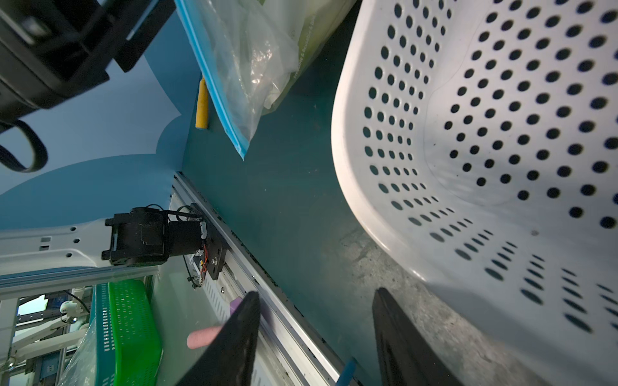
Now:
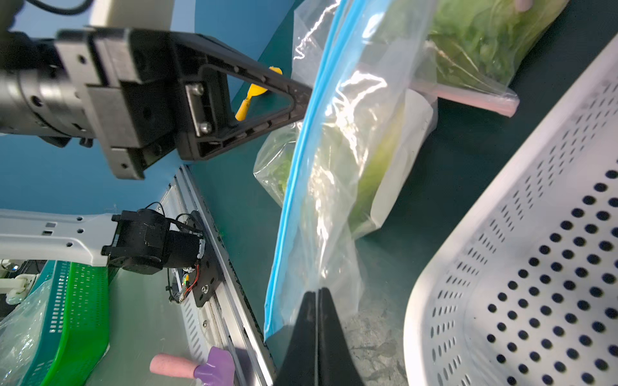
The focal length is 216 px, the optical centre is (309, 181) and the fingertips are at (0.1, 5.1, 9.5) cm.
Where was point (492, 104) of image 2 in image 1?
out of view
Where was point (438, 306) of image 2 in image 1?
[376, 107]
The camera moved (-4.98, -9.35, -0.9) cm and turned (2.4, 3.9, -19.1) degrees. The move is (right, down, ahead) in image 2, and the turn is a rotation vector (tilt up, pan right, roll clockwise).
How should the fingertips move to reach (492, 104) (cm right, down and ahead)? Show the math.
In image 1: out of view, so can't triangulate
Estimated depth ≈ 18.9 cm
Right of the camera ≈ 16.1 cm
Down from the camera ≈ -6.3 cm
Offset = (right, down, depth) - fingertips = (16.1, -6.3, 18.9) - (0.1, 5.1, 9.5) = (16.0, -11.4, 9.4) cm
Between the fingers? no
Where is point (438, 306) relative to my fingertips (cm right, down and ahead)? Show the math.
In image 1: (376, 107)
Lens distortion: small, but non-square pixels can throw off triangulation
Estimated depth ≈ 15.1 cm
Right of the camera ≈ 9.1 cm
Down from the camera ≈ 8.1 cm
Offset = (right, down, depth) - fingertips = (9.1, 8.1, 15.1) - (0.1, 5.1, 9.5) = (9.0, 3.0, 5.6) cm
Between the fingers? no
